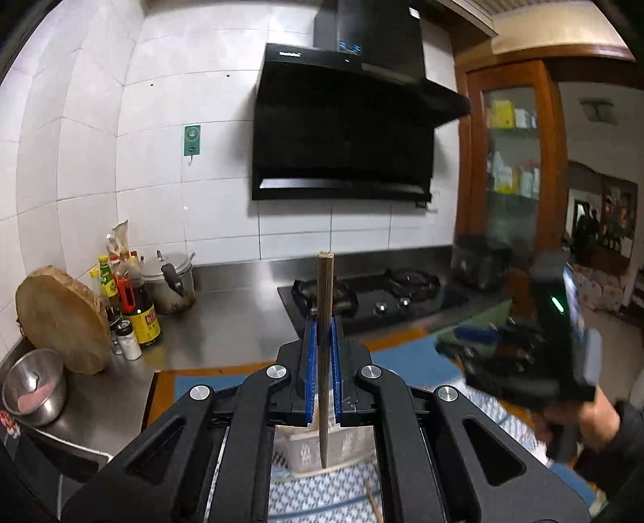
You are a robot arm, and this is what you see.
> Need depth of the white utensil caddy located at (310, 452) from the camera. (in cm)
about 26.9 centimeters
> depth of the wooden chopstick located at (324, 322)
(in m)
about 0.113 meters
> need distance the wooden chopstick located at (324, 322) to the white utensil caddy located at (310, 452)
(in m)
about 0.286 meters
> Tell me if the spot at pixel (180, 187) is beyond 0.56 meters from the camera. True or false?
true
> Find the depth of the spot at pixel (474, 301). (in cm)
about 96.0 centimeters
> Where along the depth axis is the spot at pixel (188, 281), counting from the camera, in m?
about 0.830 meters
